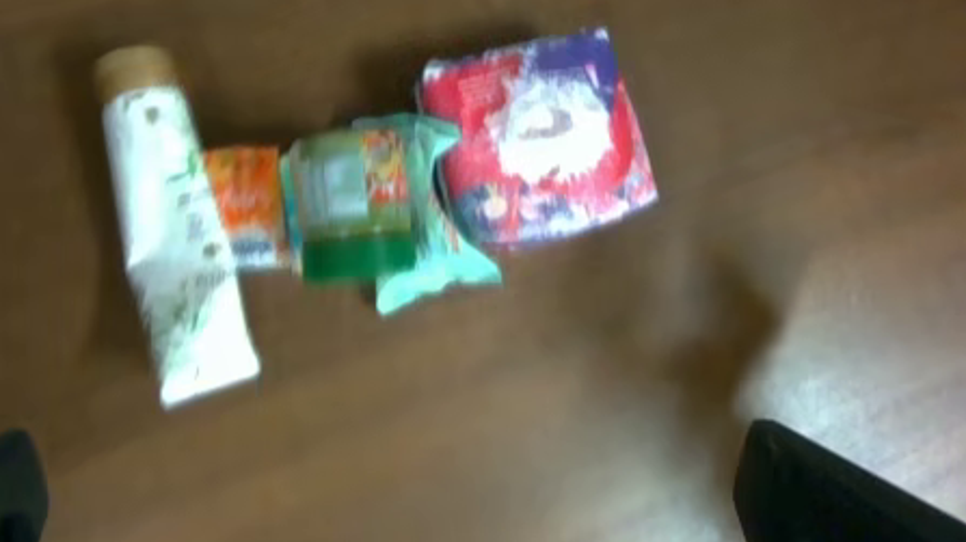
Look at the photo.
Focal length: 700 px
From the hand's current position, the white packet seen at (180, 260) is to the left.
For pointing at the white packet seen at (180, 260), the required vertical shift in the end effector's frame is down.
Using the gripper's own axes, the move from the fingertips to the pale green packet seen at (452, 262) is 3.5 cm to the right, 14.5 cm down and 30.9 cm forward.
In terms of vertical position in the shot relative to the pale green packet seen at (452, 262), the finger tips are further down.
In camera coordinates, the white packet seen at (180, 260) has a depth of 41.5 cm.
